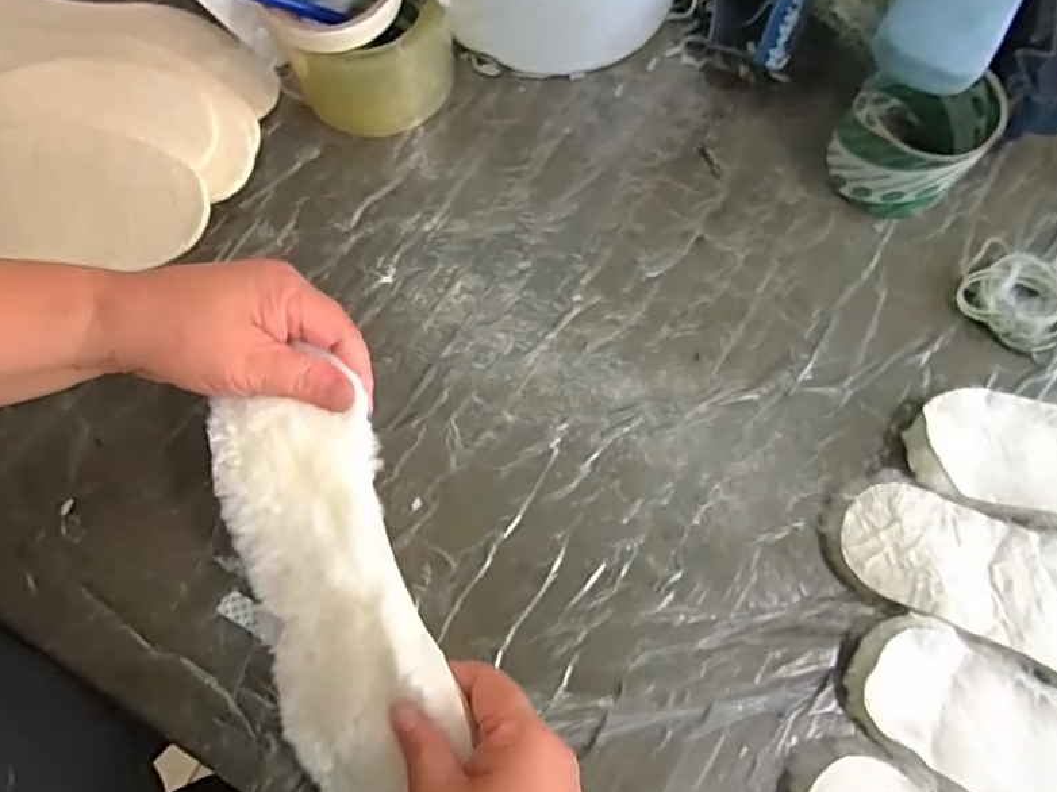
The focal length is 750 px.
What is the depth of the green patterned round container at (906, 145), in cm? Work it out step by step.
Edge pixels: (830, 136), (1002, 135)
Actual size ≈ 10.7 cm
Size in the image = sqrt((1002 - 830)^2 + (136 - 135)^2) = 172 px
Depth = focal length * actual size / size in the image = 750 * 10.7 / 172 = 46.7 cm
